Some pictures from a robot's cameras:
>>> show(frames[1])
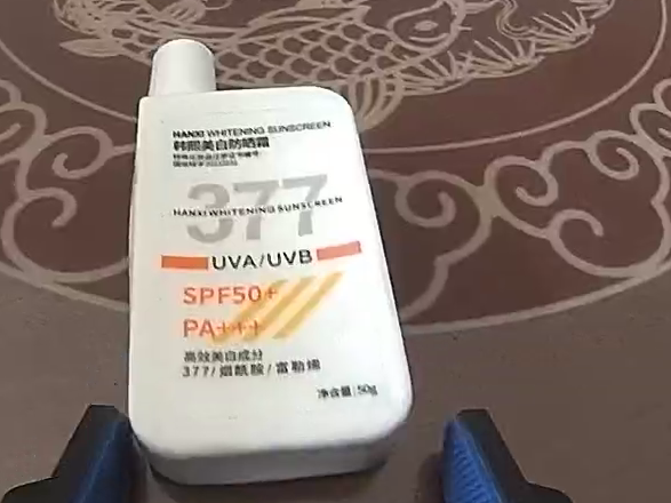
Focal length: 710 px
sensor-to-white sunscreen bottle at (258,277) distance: 12.8 cm
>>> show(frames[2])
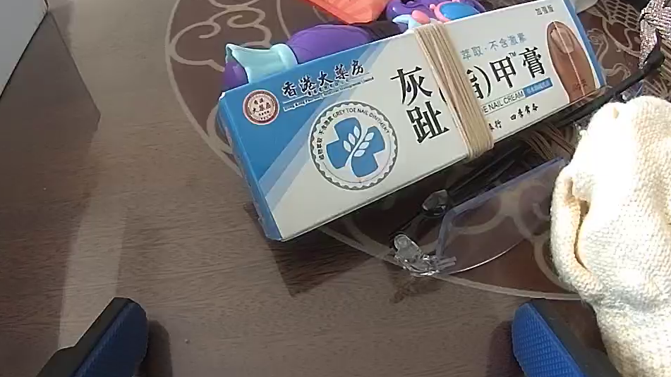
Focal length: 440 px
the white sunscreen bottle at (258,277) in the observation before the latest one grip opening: 4.9 cm
